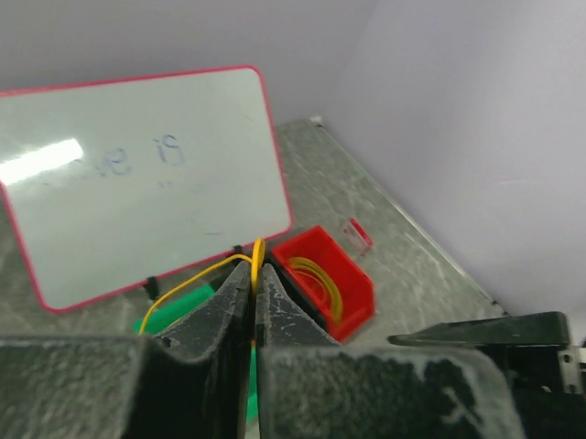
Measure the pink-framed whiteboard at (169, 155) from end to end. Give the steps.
Physical size: about 41.5 cm
Edge pixels: (7, 208), (270, 123)
Apparent size = sqrt((270 - 7)^2 + (208 - 123)^2) = 276 px
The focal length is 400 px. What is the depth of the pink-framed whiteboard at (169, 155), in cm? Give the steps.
Depth = focal length * physical size / apparent size = 400 * 41.5 / 276 = 60.1 cm
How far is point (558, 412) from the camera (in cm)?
26.5
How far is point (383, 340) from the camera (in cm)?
69.7
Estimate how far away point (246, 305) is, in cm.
10.5
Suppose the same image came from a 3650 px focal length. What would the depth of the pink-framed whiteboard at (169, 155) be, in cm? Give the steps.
Depth = focal length * physical size / apparent size = 3650 * 41.5 / 276 = 548.8 cm
